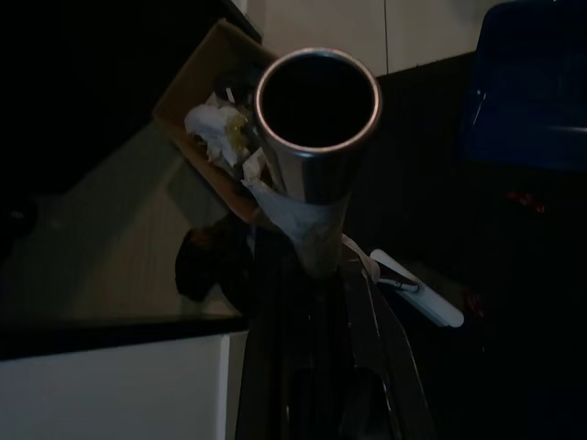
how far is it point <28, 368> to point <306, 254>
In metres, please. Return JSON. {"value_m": 0.492}
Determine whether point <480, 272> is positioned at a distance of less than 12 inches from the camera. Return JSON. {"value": false}
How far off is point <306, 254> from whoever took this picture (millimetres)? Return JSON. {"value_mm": 69}
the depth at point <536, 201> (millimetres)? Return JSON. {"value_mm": 577}
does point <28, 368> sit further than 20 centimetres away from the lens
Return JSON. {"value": true}
